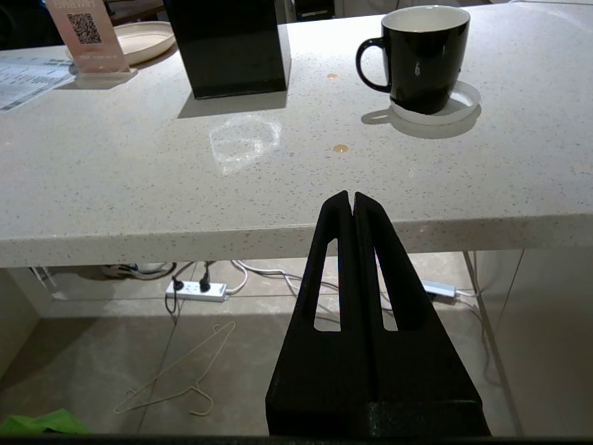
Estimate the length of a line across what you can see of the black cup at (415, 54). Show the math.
Physical size ≈ 10.8 cm
Edge pixels: (363, 43), (461, 65)
Size in the image = √((461 - 363)² + (65 - 43)²) = 100 px
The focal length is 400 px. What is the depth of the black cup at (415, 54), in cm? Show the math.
Distance from the camera = focal length · physical size / size in the image = 400 · 10.8 / 100 = 43.2 cm
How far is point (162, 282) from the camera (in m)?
1.459
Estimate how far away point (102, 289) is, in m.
1.476
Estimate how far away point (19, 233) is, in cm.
34.2
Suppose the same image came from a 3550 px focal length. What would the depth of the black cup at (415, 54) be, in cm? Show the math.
Distance from the camera = focal length · physical size / size in the image = 3550 · 10.8 / 100 = 383.4 cm
